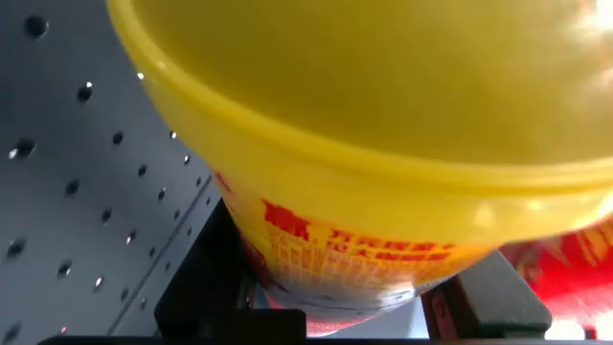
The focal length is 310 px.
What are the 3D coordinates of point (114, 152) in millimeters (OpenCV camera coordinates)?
(-80, -11, 129)

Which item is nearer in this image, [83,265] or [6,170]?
[6,170]

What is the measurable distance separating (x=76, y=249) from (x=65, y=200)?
25 mm

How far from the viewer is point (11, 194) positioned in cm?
9.5

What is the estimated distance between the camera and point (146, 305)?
19.0 centimetres

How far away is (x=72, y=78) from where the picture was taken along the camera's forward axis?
10.1cm

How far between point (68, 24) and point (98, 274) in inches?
4.16

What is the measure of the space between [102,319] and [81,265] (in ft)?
0.136

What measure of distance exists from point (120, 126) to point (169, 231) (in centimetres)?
8.2

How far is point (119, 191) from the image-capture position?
13.8 cm

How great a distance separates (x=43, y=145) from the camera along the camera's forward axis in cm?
10.0

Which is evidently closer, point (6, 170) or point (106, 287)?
point (6, 170)

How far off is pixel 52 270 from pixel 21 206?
33 millimetres

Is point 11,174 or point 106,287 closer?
point 11,174

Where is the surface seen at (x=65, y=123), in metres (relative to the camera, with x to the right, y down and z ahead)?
(-0.081, -0.019, 0.104)

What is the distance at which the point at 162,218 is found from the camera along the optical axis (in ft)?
0.584

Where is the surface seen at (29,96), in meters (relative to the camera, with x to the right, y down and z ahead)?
(-0.082, -0.024, 0.091)

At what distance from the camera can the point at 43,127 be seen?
0.321 feet

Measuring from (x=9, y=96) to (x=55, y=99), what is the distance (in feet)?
0.042

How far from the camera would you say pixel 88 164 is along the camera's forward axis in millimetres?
119

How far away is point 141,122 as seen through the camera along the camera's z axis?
13.8cm
